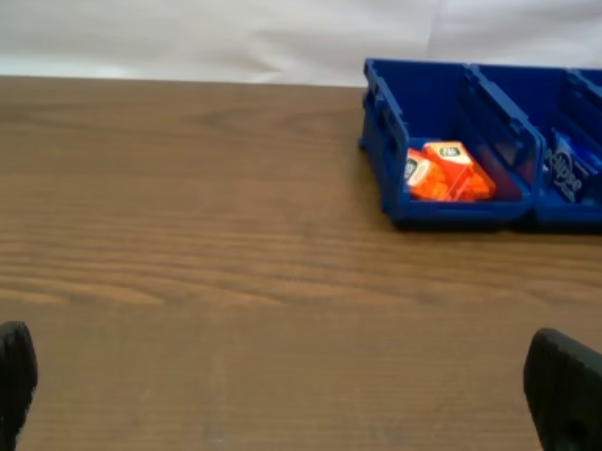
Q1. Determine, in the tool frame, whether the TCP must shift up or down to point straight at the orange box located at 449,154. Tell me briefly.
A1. The gripper should go down.

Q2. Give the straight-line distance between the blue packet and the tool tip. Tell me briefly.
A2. Around 39.2 cm to the blue packet.

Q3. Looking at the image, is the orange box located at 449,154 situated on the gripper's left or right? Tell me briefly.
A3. Right!

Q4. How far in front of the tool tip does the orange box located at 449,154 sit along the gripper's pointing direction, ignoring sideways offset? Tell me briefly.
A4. 30.2 cm forward.

